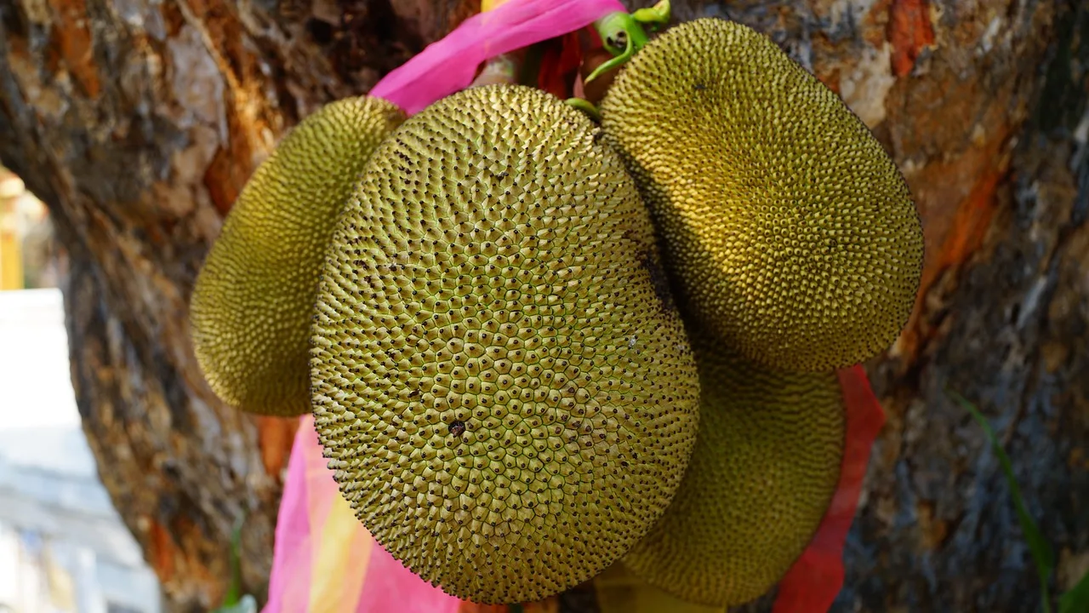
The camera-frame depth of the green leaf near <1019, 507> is one hundred eleven centimetres.
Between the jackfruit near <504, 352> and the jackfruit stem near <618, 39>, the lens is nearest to the jackfruit.
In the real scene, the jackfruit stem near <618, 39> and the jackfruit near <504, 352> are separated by thirty-one centimetres, point to point.
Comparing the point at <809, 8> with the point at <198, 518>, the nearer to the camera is the point at <809, 8>.
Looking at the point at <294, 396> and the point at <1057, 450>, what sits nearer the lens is the point at <294, 396>.
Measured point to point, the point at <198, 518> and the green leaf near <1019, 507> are ninety centimetres apart.
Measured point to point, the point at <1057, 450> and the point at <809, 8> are fifty-five centimetres apart.
